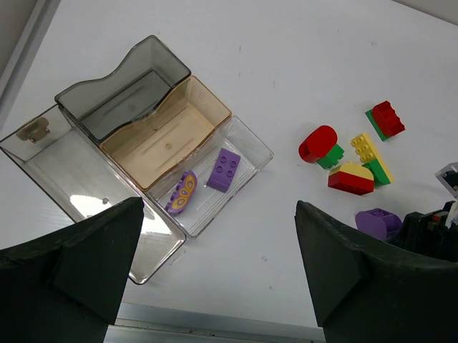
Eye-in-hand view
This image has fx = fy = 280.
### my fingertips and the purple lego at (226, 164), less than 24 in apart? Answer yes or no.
Yes

